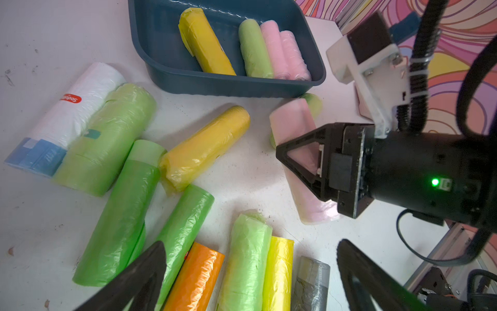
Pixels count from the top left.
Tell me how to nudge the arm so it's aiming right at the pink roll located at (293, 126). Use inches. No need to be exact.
right by 2 / up by 1

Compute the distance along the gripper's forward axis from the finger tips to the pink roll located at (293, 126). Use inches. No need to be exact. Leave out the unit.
5

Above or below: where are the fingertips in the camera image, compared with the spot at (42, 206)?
below

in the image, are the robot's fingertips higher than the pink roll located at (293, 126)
no

